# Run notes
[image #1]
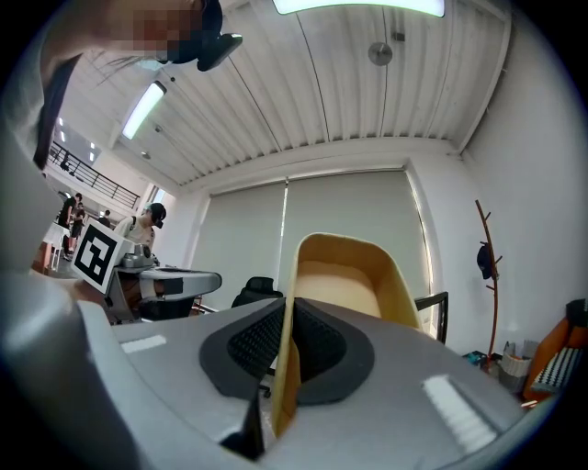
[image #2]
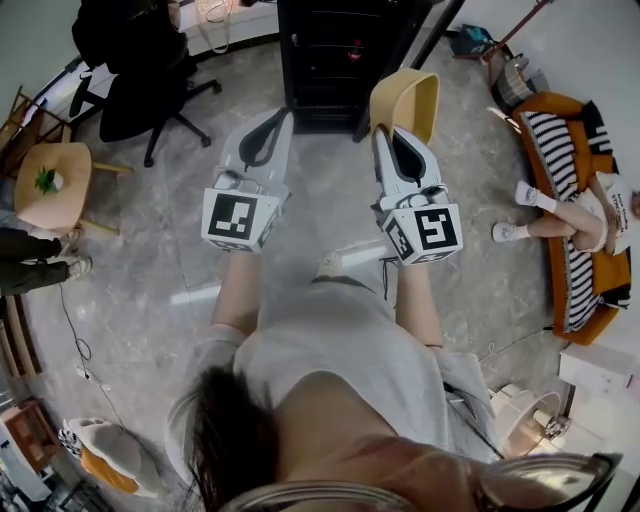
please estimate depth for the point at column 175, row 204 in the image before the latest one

It's about 9.2 ft away.

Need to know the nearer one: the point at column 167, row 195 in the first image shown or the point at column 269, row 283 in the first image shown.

It's the point at column 269, row 283 in the first image shown.

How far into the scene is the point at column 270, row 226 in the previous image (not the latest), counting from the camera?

6.2 ft from the camera.

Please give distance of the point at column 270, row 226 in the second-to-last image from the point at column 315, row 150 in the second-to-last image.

Around 4.1 ft.

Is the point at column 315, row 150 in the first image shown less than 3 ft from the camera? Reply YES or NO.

NO

